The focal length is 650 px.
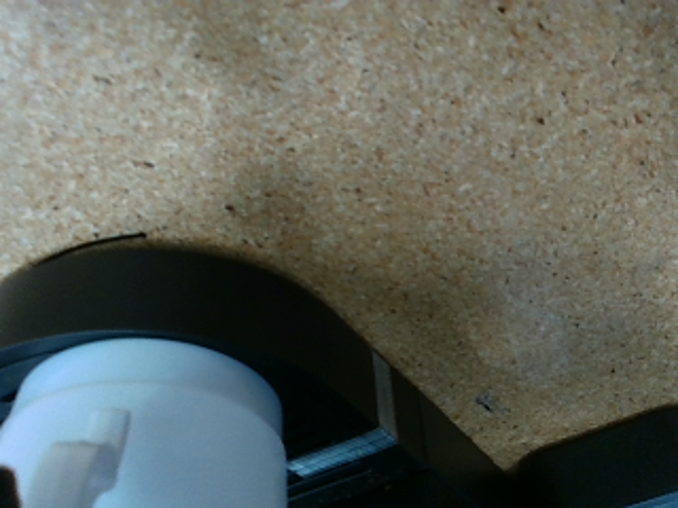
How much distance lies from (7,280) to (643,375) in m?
0.195

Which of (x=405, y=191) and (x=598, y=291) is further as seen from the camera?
(x=598, y=291)

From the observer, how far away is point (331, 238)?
0.549 ft

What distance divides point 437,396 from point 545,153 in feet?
0.328

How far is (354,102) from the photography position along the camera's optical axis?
5.53 inches

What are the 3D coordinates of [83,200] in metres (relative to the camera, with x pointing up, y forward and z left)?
(0.013, 0.154, 0.063)

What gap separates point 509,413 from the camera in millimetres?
230

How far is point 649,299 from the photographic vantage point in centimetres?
19.1

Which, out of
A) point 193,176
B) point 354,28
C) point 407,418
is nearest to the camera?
point 354,28

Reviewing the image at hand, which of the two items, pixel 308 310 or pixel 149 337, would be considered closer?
pixel 149 337

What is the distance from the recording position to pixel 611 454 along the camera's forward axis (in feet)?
0.761

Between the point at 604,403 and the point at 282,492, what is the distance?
13.1 cm

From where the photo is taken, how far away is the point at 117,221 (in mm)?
159

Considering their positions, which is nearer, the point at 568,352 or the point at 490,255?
the point at 490,255

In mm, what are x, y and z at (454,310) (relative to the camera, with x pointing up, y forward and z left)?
(-17, 190, -31)

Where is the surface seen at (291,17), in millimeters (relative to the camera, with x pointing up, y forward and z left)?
(46, 127, 11)

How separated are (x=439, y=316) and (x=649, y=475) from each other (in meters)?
0.098

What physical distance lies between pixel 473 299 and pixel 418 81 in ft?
0.240

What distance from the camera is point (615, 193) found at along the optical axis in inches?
6.40

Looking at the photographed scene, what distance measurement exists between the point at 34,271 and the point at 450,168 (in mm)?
105

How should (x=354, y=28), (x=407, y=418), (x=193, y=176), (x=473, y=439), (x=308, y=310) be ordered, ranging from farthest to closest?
1. (x=473, y=439)
2. (x=407, y=418)
3. (x=308, y=310)
4. (x=193, y=176)
5. (x=354, y=28)

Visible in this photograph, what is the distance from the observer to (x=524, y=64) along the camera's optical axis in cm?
13.7

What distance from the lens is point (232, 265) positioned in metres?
0.164
